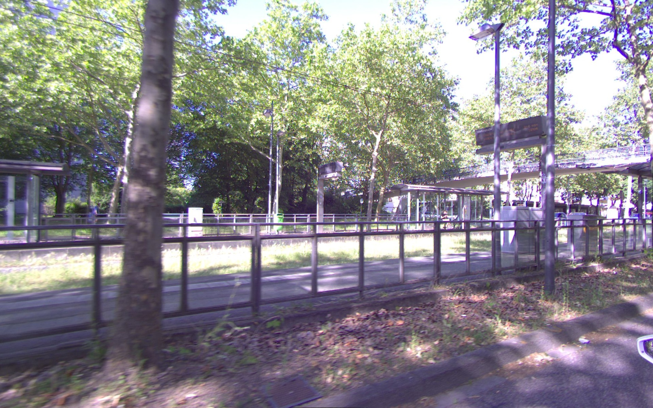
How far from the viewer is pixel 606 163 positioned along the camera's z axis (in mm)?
27487

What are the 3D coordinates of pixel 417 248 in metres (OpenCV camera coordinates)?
(3.02, 1.39, 11.48)

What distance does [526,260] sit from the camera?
21.0ft

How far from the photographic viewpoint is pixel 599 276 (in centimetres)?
632

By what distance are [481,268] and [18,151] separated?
3326 centimetres

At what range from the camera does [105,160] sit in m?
27.6

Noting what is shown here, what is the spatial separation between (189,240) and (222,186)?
3318 cm

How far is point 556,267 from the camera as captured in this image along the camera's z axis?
6554 millimetres

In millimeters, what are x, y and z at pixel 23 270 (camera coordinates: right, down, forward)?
(-6321, 1275, 6941)

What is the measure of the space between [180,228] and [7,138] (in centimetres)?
3428

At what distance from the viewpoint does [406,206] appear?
19960 mm

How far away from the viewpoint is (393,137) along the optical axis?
2816 centimetres

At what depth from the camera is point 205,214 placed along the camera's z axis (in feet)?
45.2

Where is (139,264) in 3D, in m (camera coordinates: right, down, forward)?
(-4.30, 1.27, 7.62)

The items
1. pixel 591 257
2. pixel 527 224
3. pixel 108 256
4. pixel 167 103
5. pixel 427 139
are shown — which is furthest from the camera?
pixel 427 139

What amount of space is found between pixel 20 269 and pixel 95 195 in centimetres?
4085

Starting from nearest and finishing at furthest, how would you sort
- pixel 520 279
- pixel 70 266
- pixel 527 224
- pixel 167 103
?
pixel 167 103 → pixel 520 279 → pixel 527 224 → pixel 70 266

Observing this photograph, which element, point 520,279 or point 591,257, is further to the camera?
point 591,257

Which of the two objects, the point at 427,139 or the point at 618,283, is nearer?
the point at 618,283

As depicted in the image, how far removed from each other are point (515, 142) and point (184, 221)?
25.1ft

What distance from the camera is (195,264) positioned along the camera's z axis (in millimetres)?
7983

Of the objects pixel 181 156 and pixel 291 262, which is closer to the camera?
pixel 291 262

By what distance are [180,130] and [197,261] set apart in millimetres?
27219
